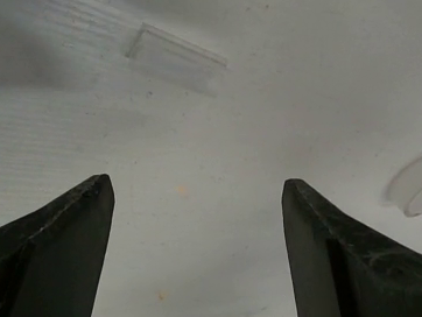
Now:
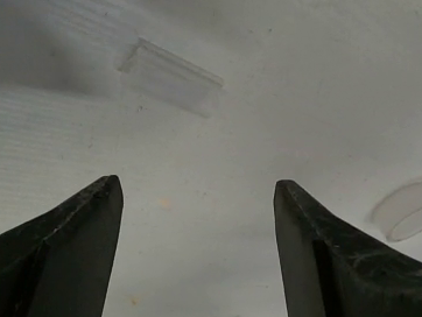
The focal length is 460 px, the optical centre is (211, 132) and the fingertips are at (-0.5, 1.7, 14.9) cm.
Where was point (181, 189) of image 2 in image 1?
[196, 175]
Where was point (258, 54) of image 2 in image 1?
[258, 31]
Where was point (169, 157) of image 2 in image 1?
[182, 142]
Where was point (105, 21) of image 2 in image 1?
[109, 9]
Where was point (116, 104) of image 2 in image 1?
[126, 91]
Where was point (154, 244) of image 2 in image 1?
[175, 234]
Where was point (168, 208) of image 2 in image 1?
[186, 195]
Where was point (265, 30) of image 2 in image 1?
[262, 7]
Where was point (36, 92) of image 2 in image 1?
[49, 85]
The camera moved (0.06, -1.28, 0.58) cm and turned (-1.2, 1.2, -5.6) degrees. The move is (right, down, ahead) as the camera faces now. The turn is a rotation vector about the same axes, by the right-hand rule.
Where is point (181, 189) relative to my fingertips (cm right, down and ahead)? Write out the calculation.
Same point in image 1: (196, 175)
Lens distortion: small
Corrected for the turn = (196, 175) rotated by (1.2, -1.2, 5.6) degrees = (183, 163)
Parallax in y = 163 − 189 = -26 px
Pixels from centre = 163 − 132 = 31 px
Depth = (focal length × move down − pixels from centre × move ahead) ÷ parallax = (460 × (-1.28) − 31 × 0.58) ÷ (-26) = (-588.8 − 17.98) ÷ (-26) = -606.78 ÷ (-26) = 23.3 cm
Right of the camera = (x − centre x) × depth ÷ focal length = (181 − 211) × 23.3 ÷ 460 = -1.5 cm
Down from the camera = (y − centre y) × depth ÷ focal length = (189 − 132) × 23.3 ÷ 460 = 2.9 cm
Offset = (right, down, depth) − fingertips = (-1.5, 2.9, 23.3) − (-0.5, 1.7, 14.9) = (-1.0, 1.2, 8.4) cm
Between the fingers? no
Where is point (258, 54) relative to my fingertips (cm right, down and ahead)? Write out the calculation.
Same point in image 1: (258, 31)
Lens distortion: small
Corrected for the turn = (258, 31) rotated by (1.2, -1.2, 5.6) degrees = (259, 26)
Parallax in y = 26 − 54 = -28 px
Pixels from centre = 26 − 132 = -106 px
Depth = (focal length × move down − pixels from centre × move ahead) ÷ parallax = (460 × (-1.28) − (-106) × 0.58) ÷ (-28) = (-588.8 − (-61.48)) ÷ (-28) = -527.32 ÷ (-28) = 18.8 cm
Right of the camera = (x − centre x) × depth ÷ focal length = (258 − 211) × 18.8 ÷ 460 = 1.9 cm
Down from the camera = (y − centre y) × depth ÷ focal length = (54 − 132) × 18.8 ÷ 460 = -3.2 cm
Offset = (right, down, depth) − fingertips = (1.9, -3.2, 18.8) − (-0.5, 1.7, 14.9) = (2.4, -4.9, 3.9) cm
Between the fingers? no
